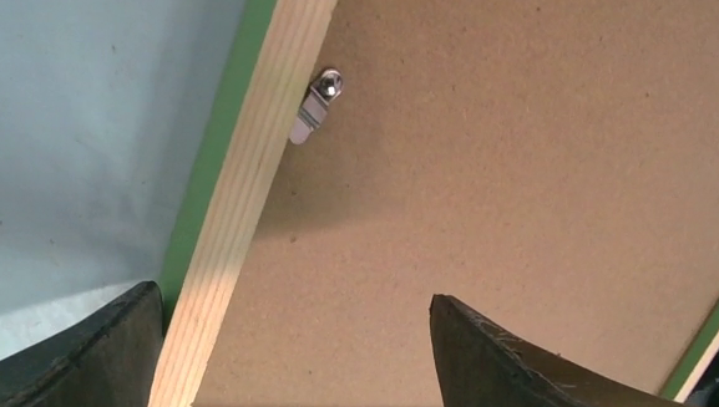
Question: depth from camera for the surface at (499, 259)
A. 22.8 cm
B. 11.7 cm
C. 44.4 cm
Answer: A. 22.8 cm

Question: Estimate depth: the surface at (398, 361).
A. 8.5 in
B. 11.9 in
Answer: A. 8.5 in

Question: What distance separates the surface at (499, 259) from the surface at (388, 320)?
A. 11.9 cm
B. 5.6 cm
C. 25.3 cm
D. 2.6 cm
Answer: B. 5.6 cm

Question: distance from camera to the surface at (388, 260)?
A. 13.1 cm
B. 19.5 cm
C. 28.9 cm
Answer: B. 19.5 cm

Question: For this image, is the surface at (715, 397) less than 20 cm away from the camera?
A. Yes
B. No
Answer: B. No

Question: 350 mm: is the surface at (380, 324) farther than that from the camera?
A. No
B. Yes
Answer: A. No

